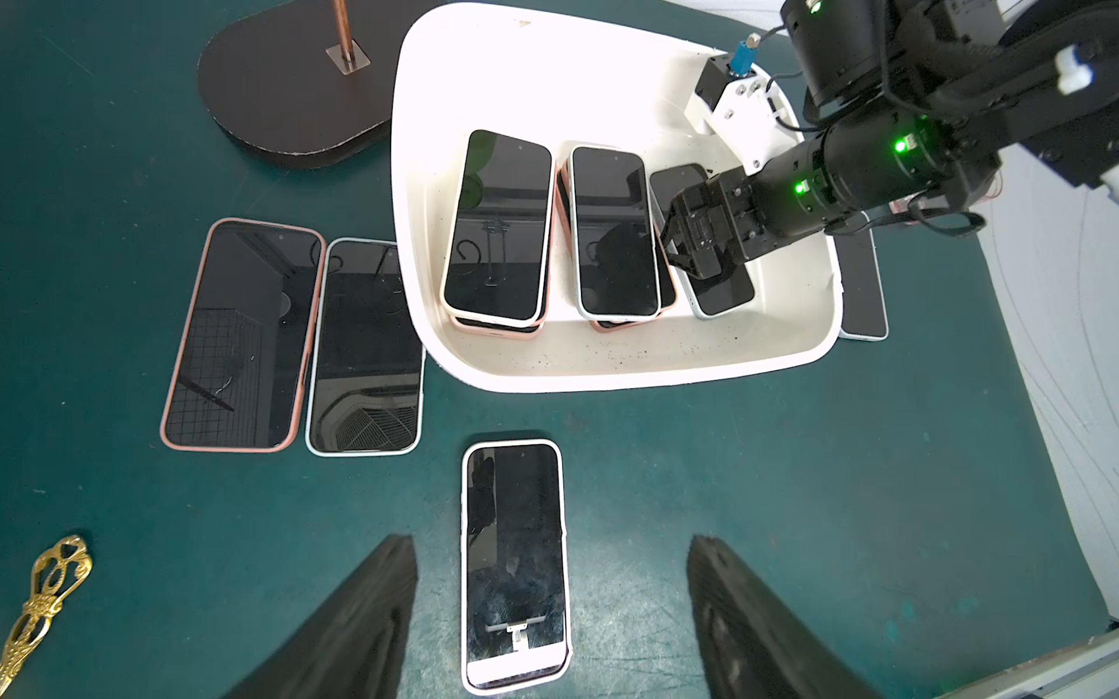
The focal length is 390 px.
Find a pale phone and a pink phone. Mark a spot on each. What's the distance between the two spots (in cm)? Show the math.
Pale phone: pixel (366, 348), depth ≈ 28.9 cm
Pink phone: pixel (243, 335), depth ≈ 27.1 cm
Offset across the image ≈ 7.7 cm
Depth offset = 28.9 - 27.1 = 1.8 cm
Total distance = √(offset across the image² + depth offset²) = √(7.7² + 1.8²) = 7.9 cm
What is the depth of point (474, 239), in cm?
29.4
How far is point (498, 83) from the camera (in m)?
0.34
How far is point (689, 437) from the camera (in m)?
0.35
